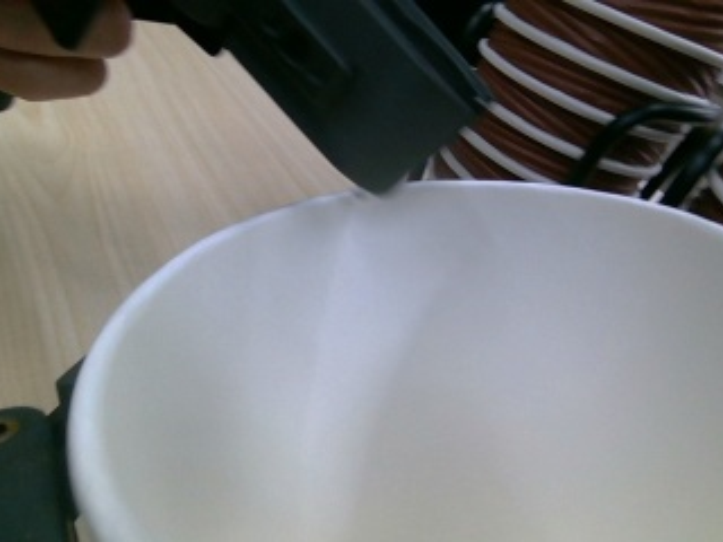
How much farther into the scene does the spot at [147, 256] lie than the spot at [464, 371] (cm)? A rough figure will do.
13
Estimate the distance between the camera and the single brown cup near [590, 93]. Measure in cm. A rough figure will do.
16
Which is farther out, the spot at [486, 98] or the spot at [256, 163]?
spot at [256, 163]
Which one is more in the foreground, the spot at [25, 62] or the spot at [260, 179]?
spot at [25, 62]
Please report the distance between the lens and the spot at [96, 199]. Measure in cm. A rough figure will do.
24
